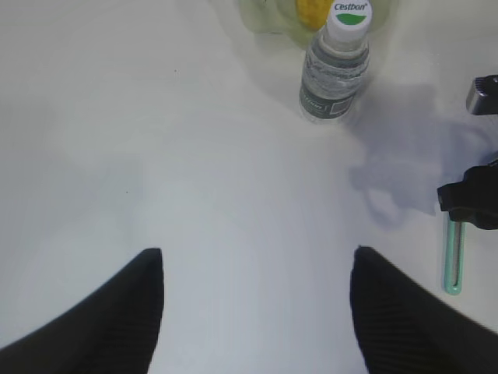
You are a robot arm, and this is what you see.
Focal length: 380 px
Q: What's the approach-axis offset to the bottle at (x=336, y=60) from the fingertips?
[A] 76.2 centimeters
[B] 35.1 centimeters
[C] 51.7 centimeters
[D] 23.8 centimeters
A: D
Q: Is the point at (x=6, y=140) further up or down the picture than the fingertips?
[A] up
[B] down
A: A
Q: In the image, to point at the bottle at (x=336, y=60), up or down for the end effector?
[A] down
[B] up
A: B
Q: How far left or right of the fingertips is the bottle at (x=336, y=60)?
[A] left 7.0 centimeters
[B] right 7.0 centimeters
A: B
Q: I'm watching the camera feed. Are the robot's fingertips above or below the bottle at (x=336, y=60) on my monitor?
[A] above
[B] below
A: B
